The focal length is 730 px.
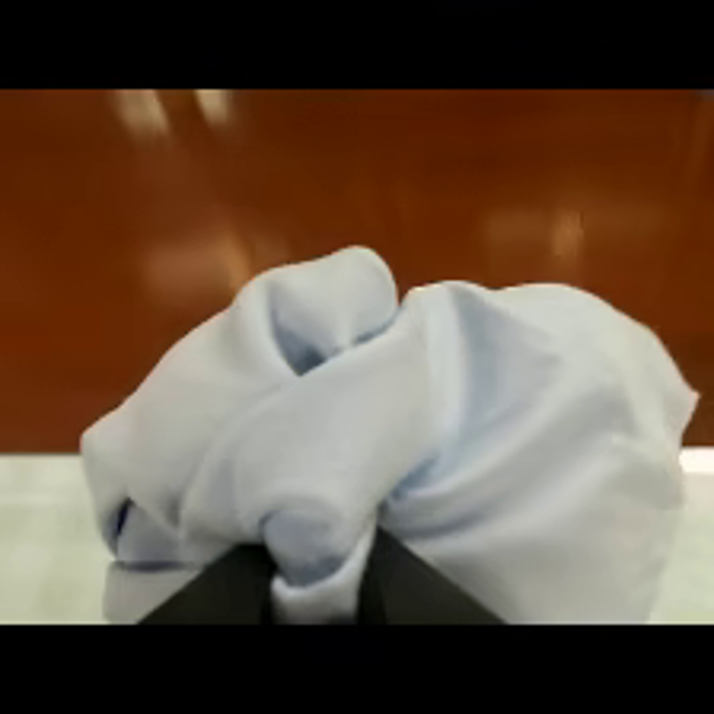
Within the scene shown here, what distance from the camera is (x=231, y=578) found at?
5.97 inches

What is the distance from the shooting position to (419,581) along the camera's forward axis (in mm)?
151
